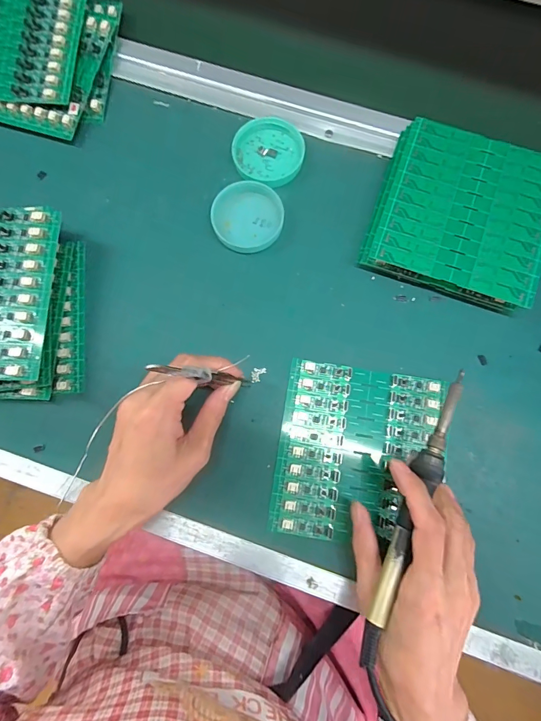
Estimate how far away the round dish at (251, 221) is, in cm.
34.7
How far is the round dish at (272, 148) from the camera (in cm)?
36.5
